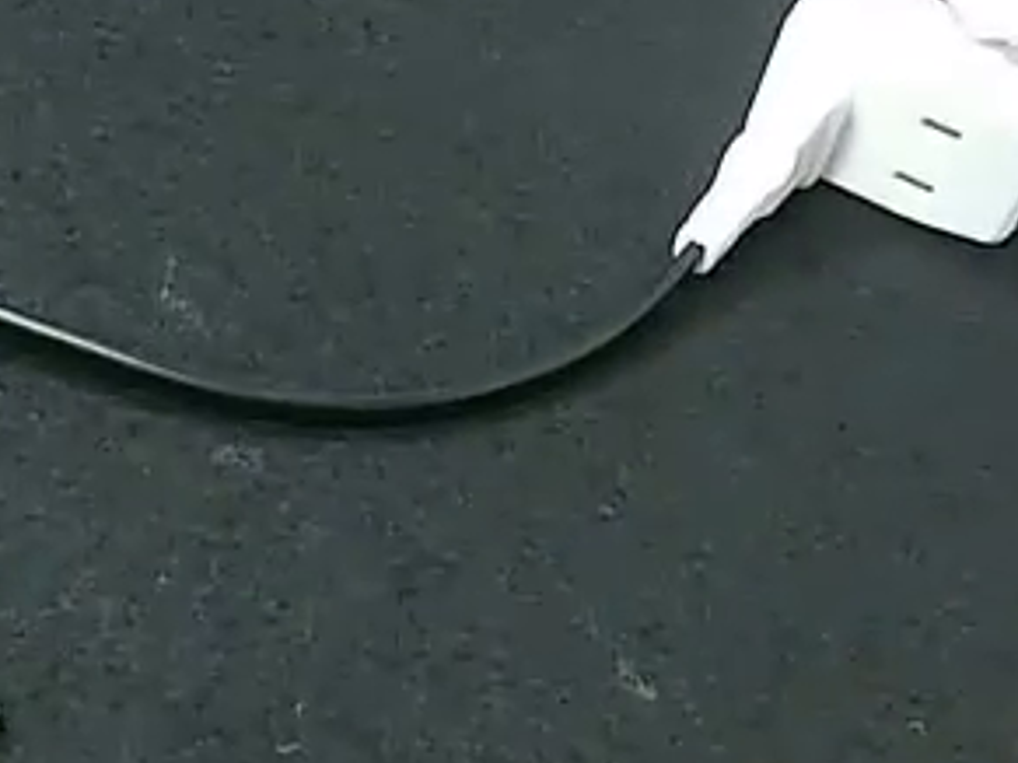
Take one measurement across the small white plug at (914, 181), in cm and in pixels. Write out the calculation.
True size ≈ 4.6 cm
Edges: (756, 101), (1009, 230)
Size in pixels = sqrt((1009 - 756)^2 + (230 - 101)^2) = 284 px
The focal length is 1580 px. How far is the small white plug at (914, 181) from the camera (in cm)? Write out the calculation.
Depth = focal length * true size / size in pixels = 1580 * 4.6 / 284 = 25.6 cm
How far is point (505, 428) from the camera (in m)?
0.224
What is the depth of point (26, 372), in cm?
21.7
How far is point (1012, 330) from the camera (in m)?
0.249
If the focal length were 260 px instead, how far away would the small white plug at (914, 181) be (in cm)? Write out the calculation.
Depth = focal length * true size / size in pixels = 260 * 4.6 / 284 = 4.2 cm
